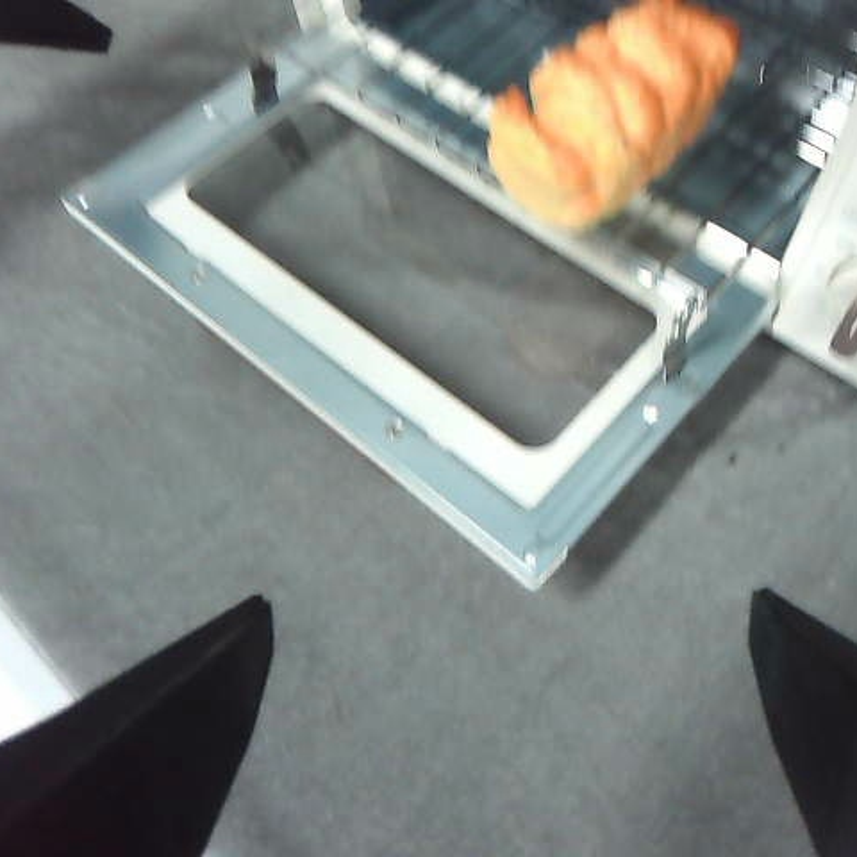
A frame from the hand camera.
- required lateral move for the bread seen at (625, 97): Right.
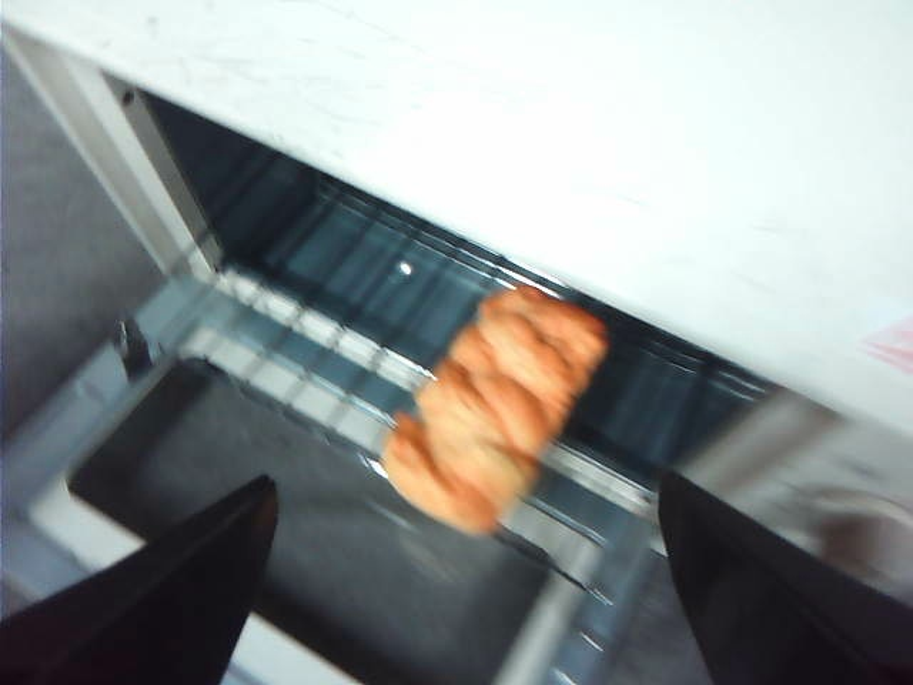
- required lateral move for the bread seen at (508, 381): Right.
